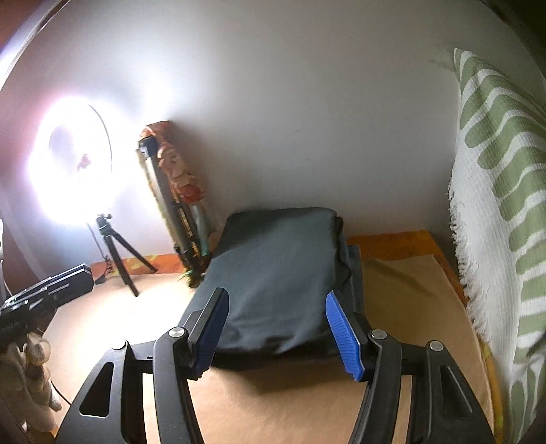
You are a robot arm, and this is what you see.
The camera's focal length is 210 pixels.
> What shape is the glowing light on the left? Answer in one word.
Ring
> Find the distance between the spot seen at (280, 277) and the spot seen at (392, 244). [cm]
25.1 cm
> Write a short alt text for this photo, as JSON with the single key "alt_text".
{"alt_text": "Folded dark cloth on a tan tabletop, with black robot grippers in the foreground and a bright light to the left"}
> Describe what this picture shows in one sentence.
A folded dark gray cloth lies on a tan-covered table against a plain wall, with black gripper fingers with blue tips in front, a lit lamp on a tripod to the left and a green and white patterned fabric hanging on the right.
